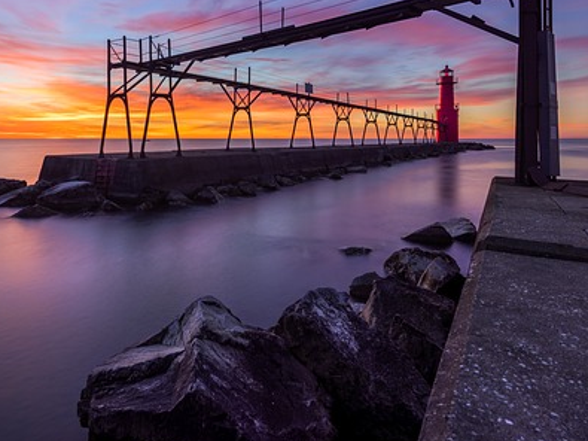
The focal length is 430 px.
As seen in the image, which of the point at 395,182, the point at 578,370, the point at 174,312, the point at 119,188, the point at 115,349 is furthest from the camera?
the point at 395,182

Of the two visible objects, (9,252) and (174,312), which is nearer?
(174,312)

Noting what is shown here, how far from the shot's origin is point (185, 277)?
810 cm

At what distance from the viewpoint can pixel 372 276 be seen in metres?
6.73

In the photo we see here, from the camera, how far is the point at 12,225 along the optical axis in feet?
38.2

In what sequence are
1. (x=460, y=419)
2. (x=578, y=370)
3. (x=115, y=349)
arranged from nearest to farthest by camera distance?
(x=460, y=419), (x=578, y=370), (x=115, y=349)

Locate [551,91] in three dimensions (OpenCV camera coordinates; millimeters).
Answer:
(4864, -2541, 9026)

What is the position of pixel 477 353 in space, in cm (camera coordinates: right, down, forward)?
(86, 64, 234)

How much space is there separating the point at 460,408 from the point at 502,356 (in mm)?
561

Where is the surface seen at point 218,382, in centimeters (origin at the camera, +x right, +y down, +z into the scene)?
(-48, 98, 265)

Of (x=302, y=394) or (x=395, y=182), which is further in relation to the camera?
(x=395, y=182)

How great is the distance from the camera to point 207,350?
2842 millimetres

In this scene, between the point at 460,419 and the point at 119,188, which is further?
the point at 119,188

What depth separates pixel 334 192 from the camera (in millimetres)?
21652

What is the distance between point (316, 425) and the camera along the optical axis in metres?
2.81

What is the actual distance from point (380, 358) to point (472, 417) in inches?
65.3

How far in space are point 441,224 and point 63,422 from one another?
959 cm

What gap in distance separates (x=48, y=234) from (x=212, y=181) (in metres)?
9.01

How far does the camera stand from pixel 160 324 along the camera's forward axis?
6.00 m

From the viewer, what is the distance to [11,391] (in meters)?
4.05

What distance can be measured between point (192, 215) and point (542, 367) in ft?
41.7

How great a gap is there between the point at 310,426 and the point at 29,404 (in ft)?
9.49

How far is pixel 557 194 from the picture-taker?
8.14 m
